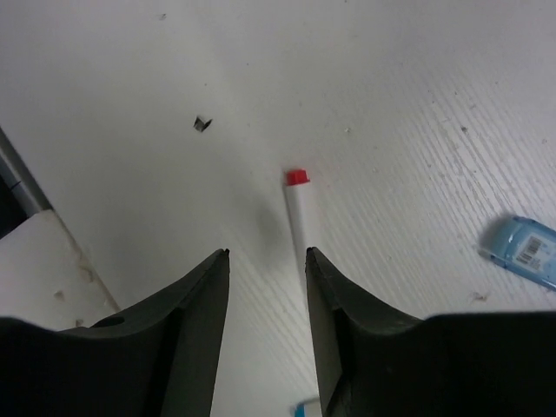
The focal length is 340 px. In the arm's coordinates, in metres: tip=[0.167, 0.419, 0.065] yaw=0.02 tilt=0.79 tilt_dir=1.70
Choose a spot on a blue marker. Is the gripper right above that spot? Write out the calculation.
Blue marker: pixel (522, 245)
Where the gripper would land: (278, 239)
Error right in the image ≈ 0.117 m
Error up in the image ≈ 0.001 m
Image right, in the arm's axes = (cos(yaw), sin(yaw)) = (cos(0.02), sin(0.02)) = (1.000, 0.020)
Image up, in the arm's axes = (-sin(yaw), cos(yaw)) = (-0.020, 1.000)
Move = error right × image right + error up × image up = 0.117 × (1.000, 0.020) + 0.001 × (-0.020, 1.000) = (0.117, 0.003) m
Target = tip + move = (0.167, 0.419) + (0.117, 0.003) = (0.284, 0.422) m
Distance to move = √(0.117² + 0.003²) = 0.117 m
Lined up (within 0.02 m)? 0.117 ≥ 0.02, so no
